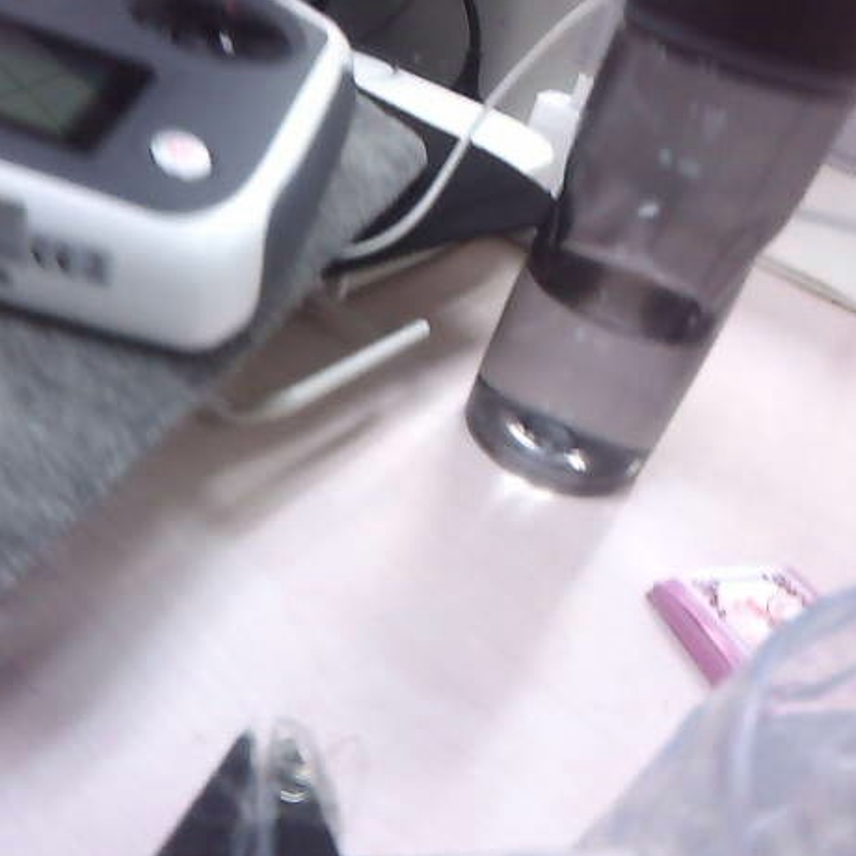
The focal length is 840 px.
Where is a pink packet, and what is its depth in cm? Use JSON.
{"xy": [735, 613], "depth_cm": 26.4}
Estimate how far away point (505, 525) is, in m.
0.29
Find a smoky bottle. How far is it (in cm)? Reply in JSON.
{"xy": [644, 250], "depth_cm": 25.7}
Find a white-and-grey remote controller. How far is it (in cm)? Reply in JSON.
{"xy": [10, 121], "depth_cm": 18.7}
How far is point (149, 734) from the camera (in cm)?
19.6
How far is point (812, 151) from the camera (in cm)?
24.0
